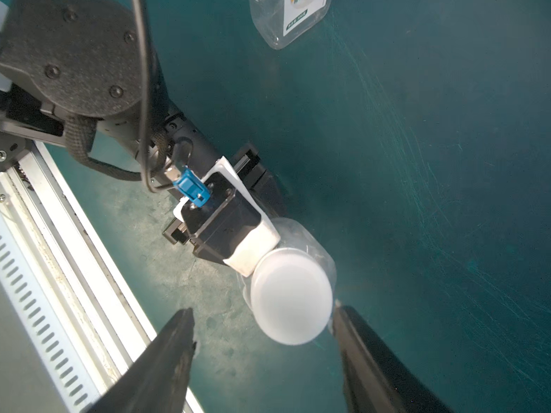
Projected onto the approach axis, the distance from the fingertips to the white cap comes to 2 centimeters.
